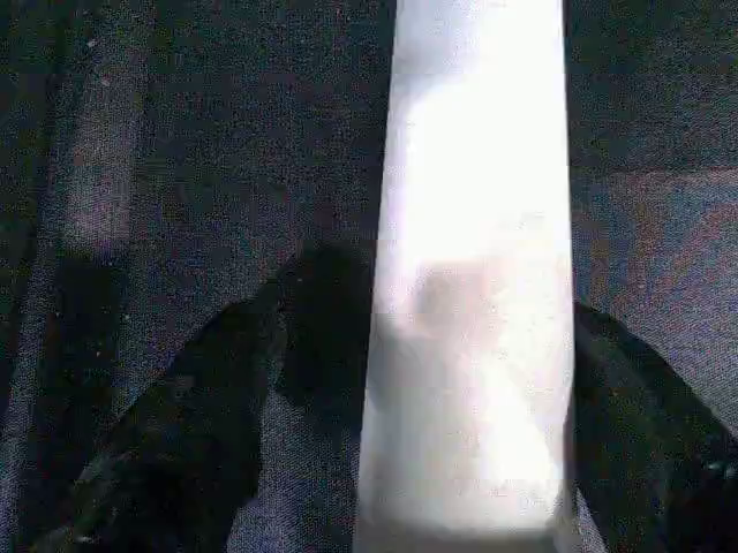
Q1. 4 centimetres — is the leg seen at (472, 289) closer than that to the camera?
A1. no

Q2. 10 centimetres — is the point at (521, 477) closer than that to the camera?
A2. yes

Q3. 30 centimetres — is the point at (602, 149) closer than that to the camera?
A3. yes

